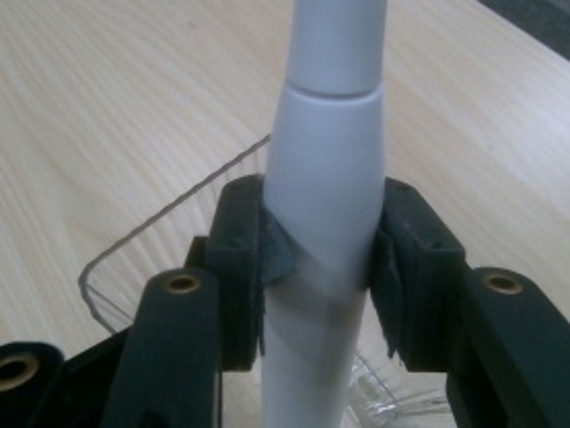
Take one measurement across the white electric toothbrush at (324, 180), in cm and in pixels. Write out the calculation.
Actual size ≈ 2.3 cm
Edges: (266, 179), (383, 182)
Apparent size = √((383 − 266)² + (182 − 179)²) = 117 px
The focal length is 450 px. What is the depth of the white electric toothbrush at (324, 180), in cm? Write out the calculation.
Distance from the camera = focal length × actual size ÷ apparent size = 450 × 2.3 ÷ 117 = 8.8 cm
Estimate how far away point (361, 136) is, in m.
0.08
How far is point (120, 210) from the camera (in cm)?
26.7
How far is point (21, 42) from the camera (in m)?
0.34
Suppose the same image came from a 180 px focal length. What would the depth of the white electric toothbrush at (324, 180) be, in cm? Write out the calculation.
Distance from the camera = focal length × actual size ÷ apparent size = 180 × 2.3 ÷ 117 = 3.5 cm
